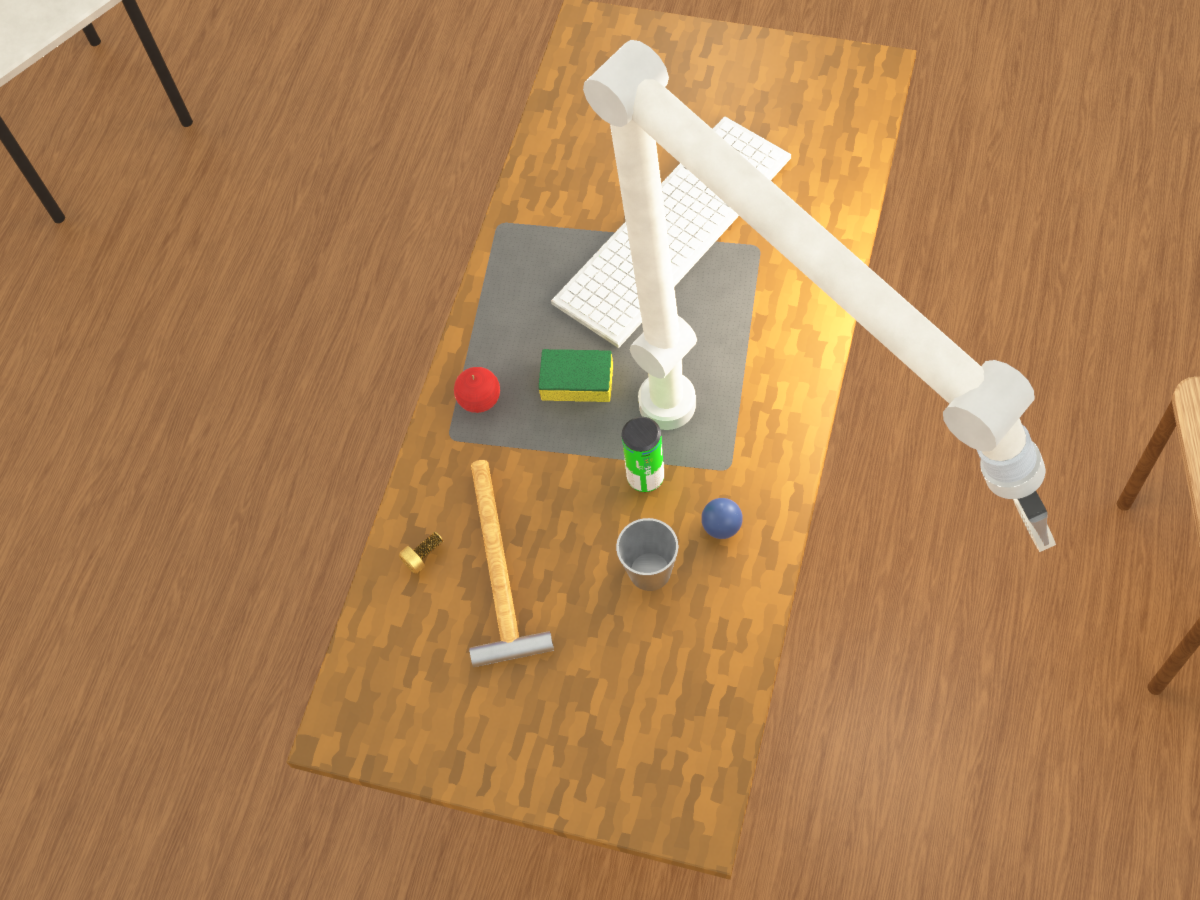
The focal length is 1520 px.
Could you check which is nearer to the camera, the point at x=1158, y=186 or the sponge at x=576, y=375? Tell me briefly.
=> The closer one is the sponge at x=576, y=375.
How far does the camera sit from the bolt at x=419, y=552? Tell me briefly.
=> Around 210 centimeters.
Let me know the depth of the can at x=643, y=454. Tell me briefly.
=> The can at x=643, y=454 sits about 204 centimeters away.
